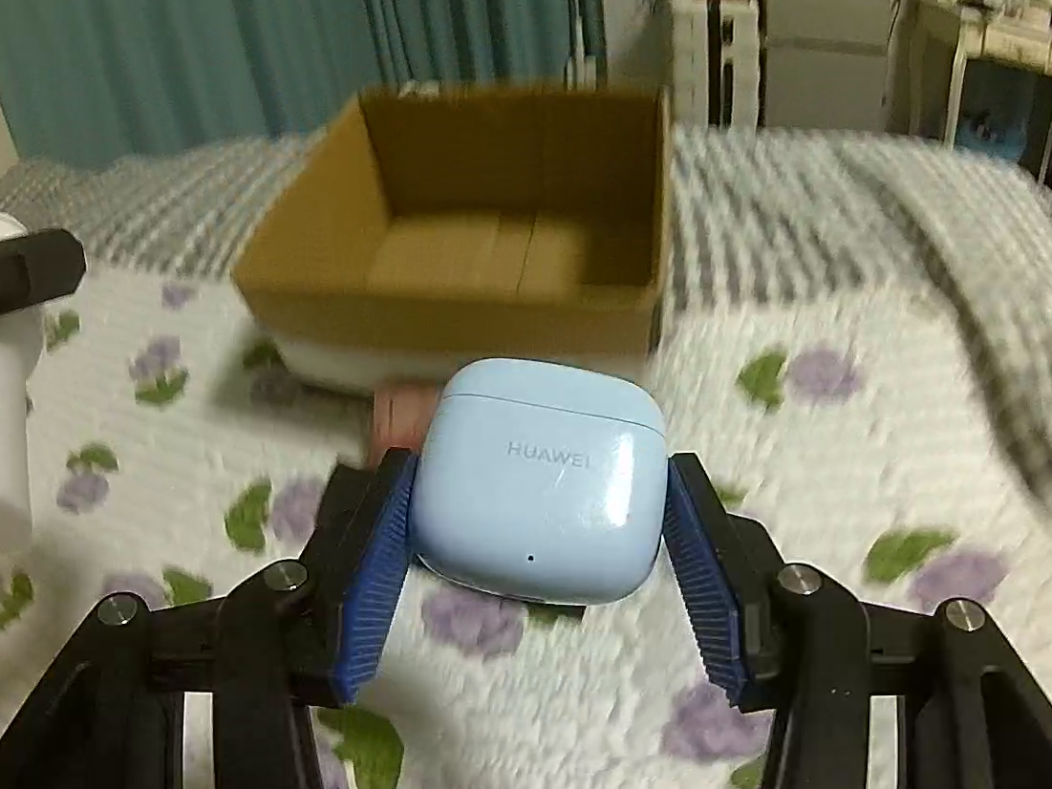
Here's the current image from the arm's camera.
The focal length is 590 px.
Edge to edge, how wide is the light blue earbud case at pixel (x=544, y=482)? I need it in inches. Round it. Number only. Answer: 2
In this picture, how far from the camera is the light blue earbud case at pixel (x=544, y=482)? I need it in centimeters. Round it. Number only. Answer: 10
